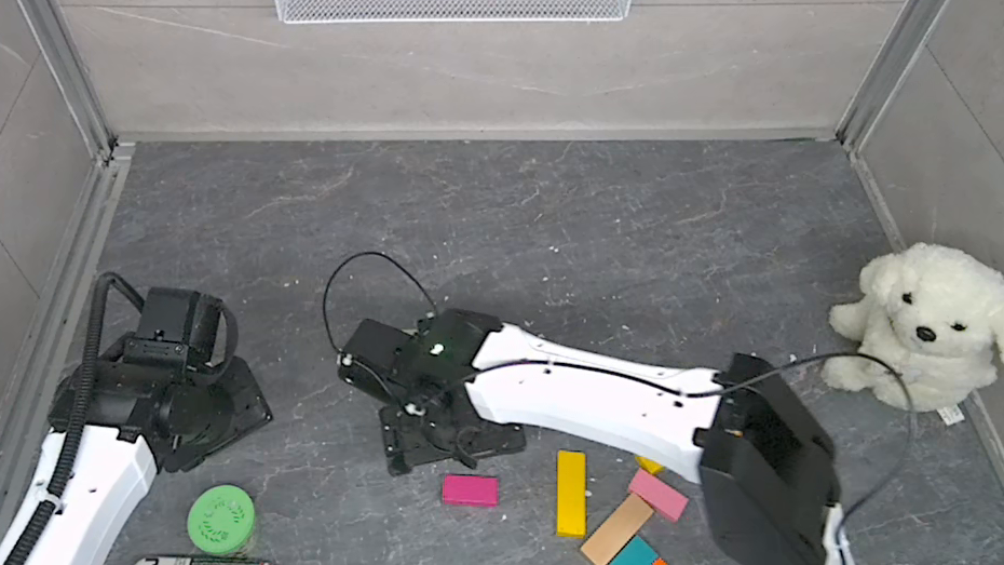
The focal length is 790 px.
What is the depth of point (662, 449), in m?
0.514
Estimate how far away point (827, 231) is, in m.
1.118
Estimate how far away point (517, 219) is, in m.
1.135
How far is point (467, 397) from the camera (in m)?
0.600
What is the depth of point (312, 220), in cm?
113.2
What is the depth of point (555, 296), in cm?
104.8
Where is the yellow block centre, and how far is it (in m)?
(570, 478), 0.878 m
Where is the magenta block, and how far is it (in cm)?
(469, 492), 87.4 cm
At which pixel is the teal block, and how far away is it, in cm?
(634, 563), 82.3 cm
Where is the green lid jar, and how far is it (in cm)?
(221, 516), 82.0 cm
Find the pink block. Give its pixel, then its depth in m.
(650, 488), 0.875 m
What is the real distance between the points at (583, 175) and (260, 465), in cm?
61.6
